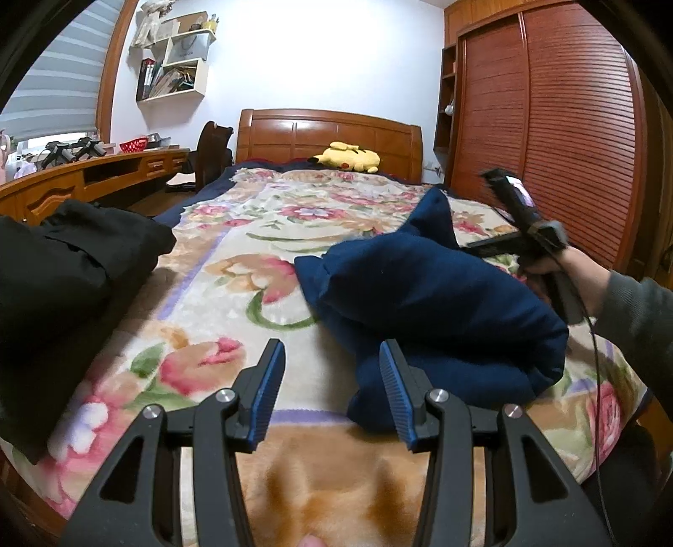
Out of point (136, 198) and the navy blue garment near (429, 303), which is closer in? -> The nearer one is the navy blue garment near (429, 303).
Depth check: which is nearer the camera, the yellow plush toy near (347, 158) or the floral blanket near (269, 236)? -> The floral blanket is nearer.
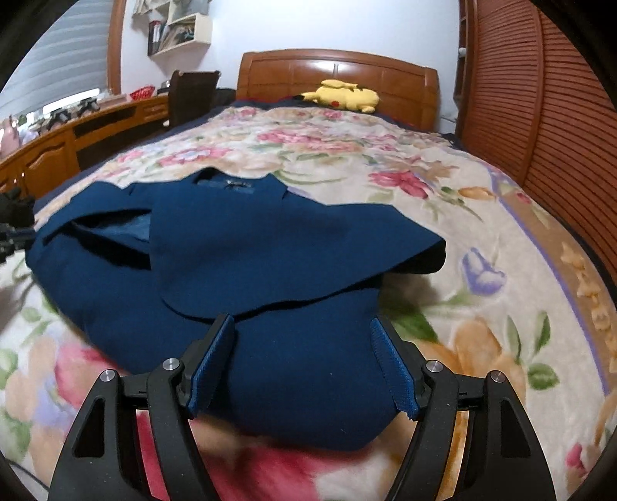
Out of point (316, 414) and the yellow plush toy near (341, 96), which is closer in? -> The nearer one is point (316, 414).
Depth check: which is nearer the camera, point (322, 79) or point (233, 182)? -> Point (233, 182) is nearer.
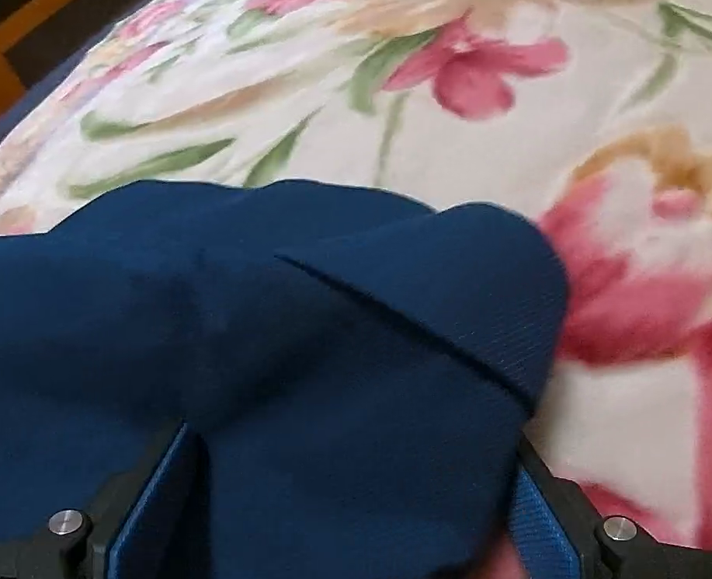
Out of the navy garment near (216, 347) and point (567, 46), which is closer in? -> The nearer one is the navy garment near (216, 347).
Depth check: which is nearer the camera, point (48, 266) or point (37, 102)? -> Point (48, 266) is nearer.
